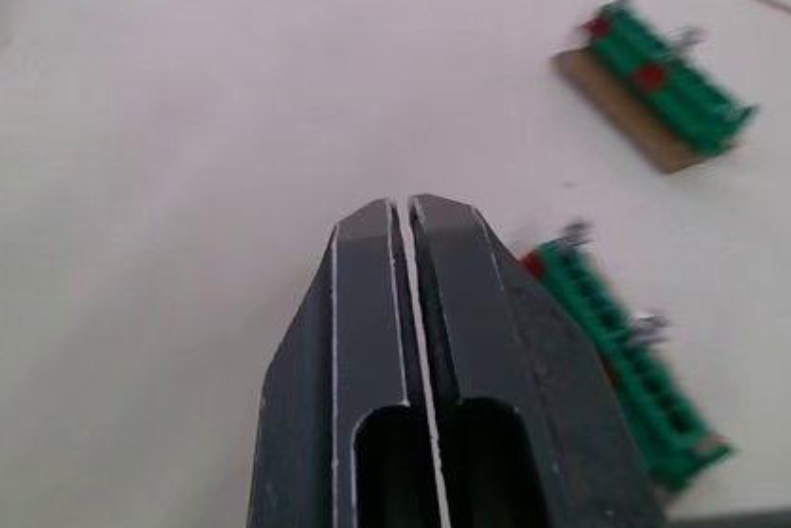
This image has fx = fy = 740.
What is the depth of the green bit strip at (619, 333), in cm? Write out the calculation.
True size: about 4.5 cm
Edges: (562, 232), (699, 472)
Size in the image = sqrt((699 - 562)^2 + (472 - 232)^2) = 276 px
Depth = focal length * true size / size in the image = 740 * 4.5 / 276 = 12.1 cm
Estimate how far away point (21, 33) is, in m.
0.16
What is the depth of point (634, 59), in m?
0.18
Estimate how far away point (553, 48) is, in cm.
19.6
